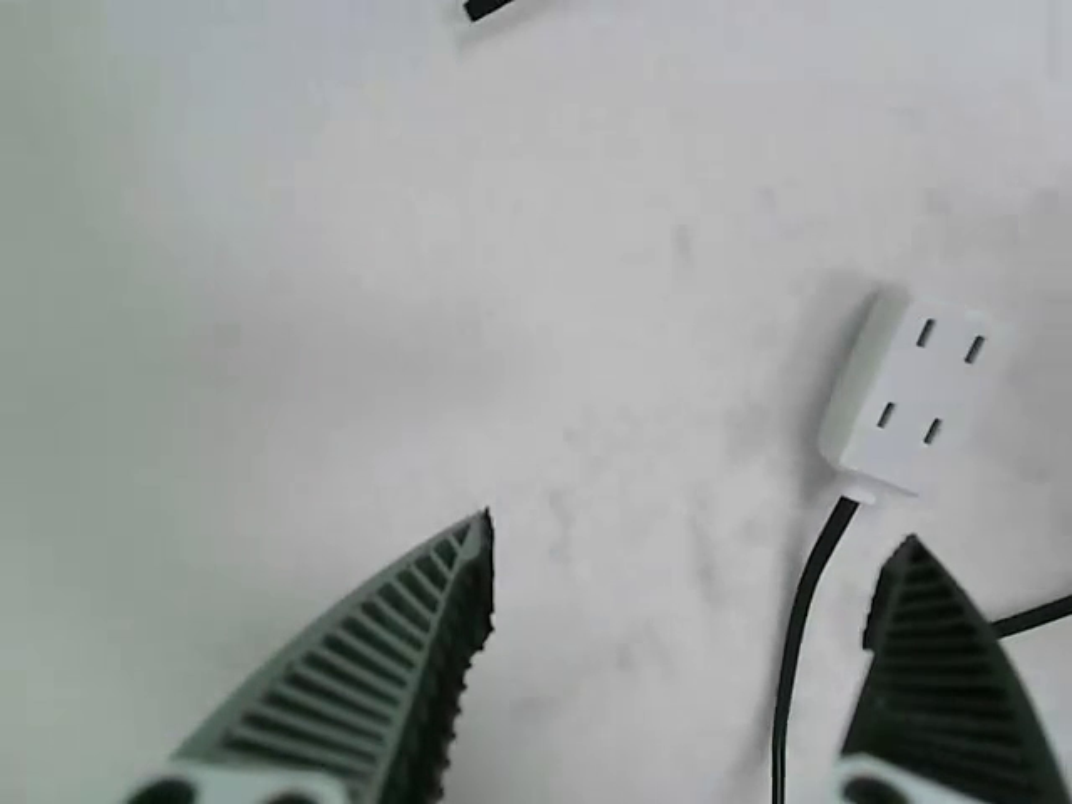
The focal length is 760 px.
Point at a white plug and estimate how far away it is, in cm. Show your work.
Location: (925, 360)
Opposite edges: (871, 482), (950, 306)
Apparent size = sqrt((950 - 871)**2 + (482 - 306)**2) = 193 px
Physical size ~ 4.5 cm
Depth = focal length * physical size / apparent size = 760 * 4.5 / 193 = 17.7 cm
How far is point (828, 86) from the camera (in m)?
0.169
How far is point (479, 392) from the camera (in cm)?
19.8
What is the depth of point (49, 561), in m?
0.226
